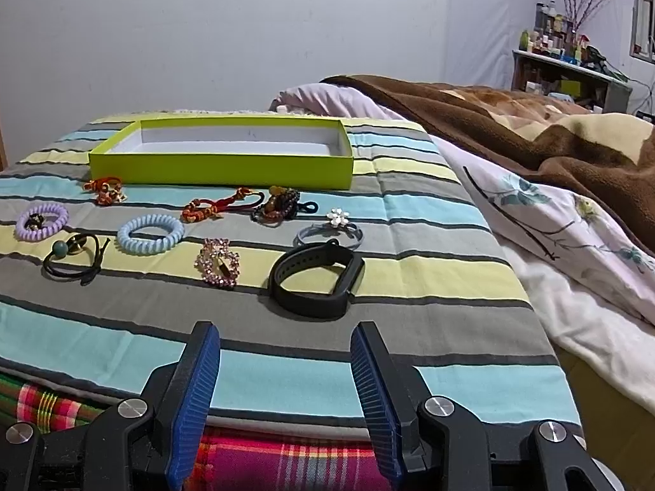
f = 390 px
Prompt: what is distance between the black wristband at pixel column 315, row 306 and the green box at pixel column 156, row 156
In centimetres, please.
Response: Approx. 23.9 centimetres.

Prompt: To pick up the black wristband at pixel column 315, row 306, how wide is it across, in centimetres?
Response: Approx. 5.2 centimetres.

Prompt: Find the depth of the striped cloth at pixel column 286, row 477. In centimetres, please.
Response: Approx. 13.9 centimetres.

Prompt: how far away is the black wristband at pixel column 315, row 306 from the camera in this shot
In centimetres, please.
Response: Approx. 22.2 centimetres.

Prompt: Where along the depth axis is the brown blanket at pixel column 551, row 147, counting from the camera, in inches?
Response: Approx. 24.5 inches.

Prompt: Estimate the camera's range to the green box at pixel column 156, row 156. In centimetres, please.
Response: Approx. 37.1 centimetres.

